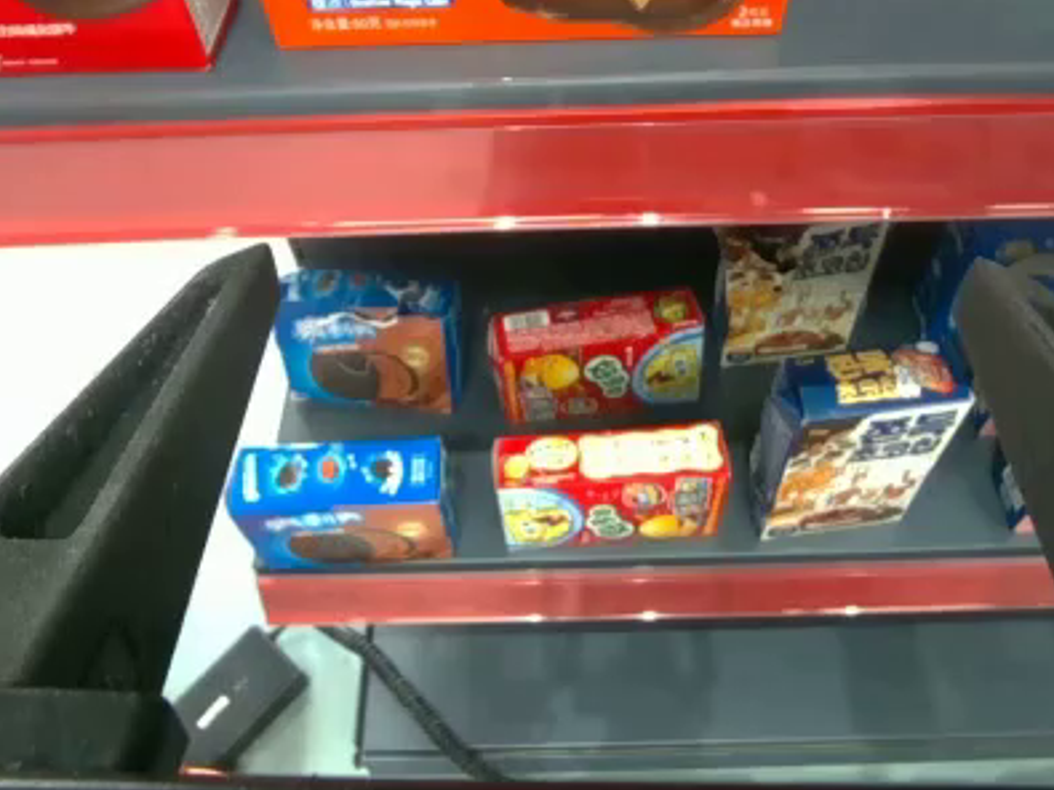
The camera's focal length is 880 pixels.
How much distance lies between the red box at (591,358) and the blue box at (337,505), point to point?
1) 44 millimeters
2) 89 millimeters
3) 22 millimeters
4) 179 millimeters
4
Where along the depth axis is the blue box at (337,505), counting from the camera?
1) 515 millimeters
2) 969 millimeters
1
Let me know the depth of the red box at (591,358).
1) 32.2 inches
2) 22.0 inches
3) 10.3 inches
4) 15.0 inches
2
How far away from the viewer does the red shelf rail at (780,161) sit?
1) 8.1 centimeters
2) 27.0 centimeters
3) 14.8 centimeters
2
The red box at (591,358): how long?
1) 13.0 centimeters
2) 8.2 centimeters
1
